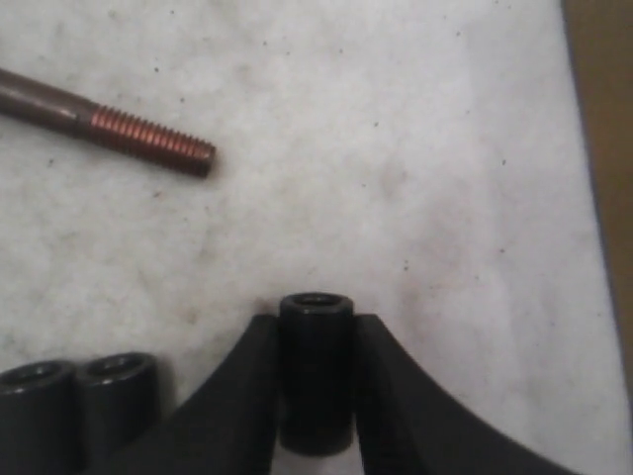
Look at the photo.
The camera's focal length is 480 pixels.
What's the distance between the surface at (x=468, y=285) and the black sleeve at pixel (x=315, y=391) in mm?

52 millimeters

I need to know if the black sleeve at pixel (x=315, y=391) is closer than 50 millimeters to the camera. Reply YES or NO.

NO

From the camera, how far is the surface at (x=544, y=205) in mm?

133 millimeters

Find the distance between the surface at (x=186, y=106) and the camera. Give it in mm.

115 millimeters

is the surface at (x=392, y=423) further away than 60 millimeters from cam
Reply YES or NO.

YES

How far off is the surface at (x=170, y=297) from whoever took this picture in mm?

118 millimeters

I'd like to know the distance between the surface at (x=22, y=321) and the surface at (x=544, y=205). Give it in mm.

134 millimeters

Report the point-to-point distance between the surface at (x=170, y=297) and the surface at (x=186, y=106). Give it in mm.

46 millimeters

